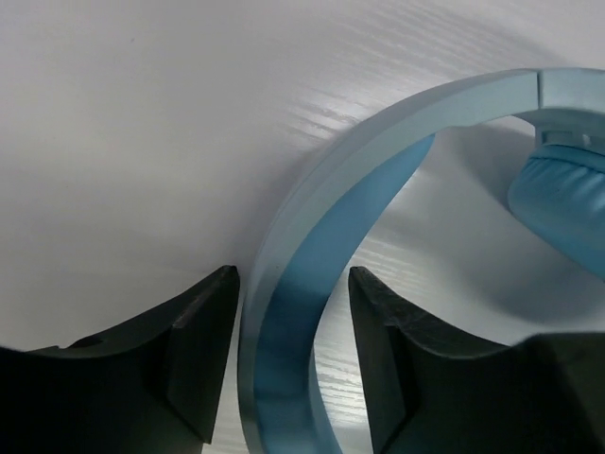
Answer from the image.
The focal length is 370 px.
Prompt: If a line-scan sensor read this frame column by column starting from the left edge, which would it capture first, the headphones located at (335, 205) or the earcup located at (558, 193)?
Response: the headphones

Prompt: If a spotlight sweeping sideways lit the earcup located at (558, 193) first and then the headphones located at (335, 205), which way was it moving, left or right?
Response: left

